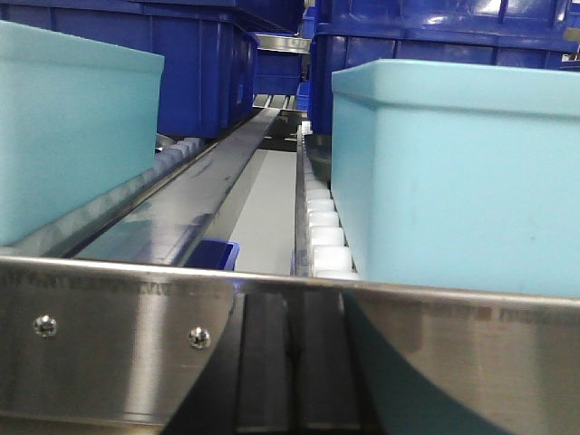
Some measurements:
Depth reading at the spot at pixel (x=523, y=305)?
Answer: I'd estimate 17.6cm.
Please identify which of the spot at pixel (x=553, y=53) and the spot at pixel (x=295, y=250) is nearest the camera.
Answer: I'd say the spot at pixel (x=295, y=250).
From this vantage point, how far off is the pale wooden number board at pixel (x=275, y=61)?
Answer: This photo doesn't show any pale wooden number board.
